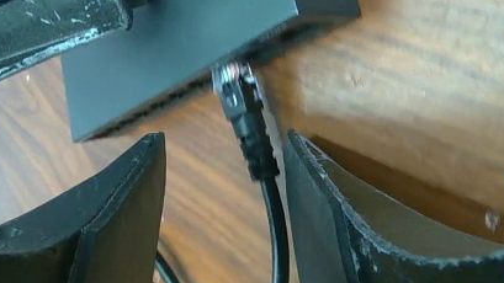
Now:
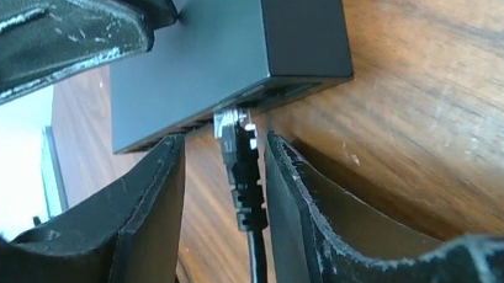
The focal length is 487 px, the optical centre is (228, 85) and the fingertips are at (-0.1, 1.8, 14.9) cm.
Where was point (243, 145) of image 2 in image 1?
[248, 97]
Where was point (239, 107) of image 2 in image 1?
[241, 60]
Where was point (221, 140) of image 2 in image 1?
[222, 95]
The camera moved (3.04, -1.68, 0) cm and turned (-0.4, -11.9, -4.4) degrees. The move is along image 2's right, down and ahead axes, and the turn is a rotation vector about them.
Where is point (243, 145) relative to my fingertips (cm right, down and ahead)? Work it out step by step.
In image 1: (248, 97)
Lens distortion: small
Without the rotation = (248, 97) rotated by (0.4, 11.9, 4.4) degrees = (351, 99)
Disparity in x = 351 - 243 = 108 px
Pixels from centre = 351 - 228 = 123 px
Depth = (focal length × move right - pixels from centre × move ahead) / disparity = (487 × 3.04 - 123 × 0) / 108 = (1480.48 - 0) / 108 = 1480.48 / 108 = 13.7 cm
Right of the camera = (x - centre x) × depth / focal length = (243 - 228) × 13.7 / 487 = 0.4 cm
Down from the camera = (y - centre y) × depth / focal length = (145 - 85) × 13.7 / 487 = 1.7 cm
From the fingertips = (right, down, depth) - fingertips = (0.4, 1.7, 13.7) - (-0.1, 1.8, 14.9) = (0.5, -0.1, -1.2) cm
Is that point where the fingertips would close? maybe
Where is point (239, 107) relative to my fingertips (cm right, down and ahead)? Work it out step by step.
In image 1: (241, 60)
Lens distortion: small
Without the rotation = (241, 60) rotated by (0.4, 11.9, 4.4) degrees = (346, 61)
Disparity in x = 346 - 239 = 107 px
Pixels from centre = 346 - 228 = 118 px
Depth = (focal length × move right - pixels from centre × move ahead) / disparity = (487 × 3.04 - 118 × 0) / 107 = (1480.48 - 0) / 107 = 1480.48 / 107 = 13.8 cm
Right of the camera = (x - centre x) × depth / focal length = (239 - 228) × 13.8 / 487 = 0.3 cm
Down from the camera = (y - centre y) × depth / focal length = (107 - 85) × 13.8 / 487 = 0.6 cm
From the fingertips = (right, down, depth) - fingertips = (0.3, 0.6, 13.8) - (-0.1, 1.8, 14.9) = (0.4, -1.2, -1.1) cm
Is that point where the fingertips would close? maybe
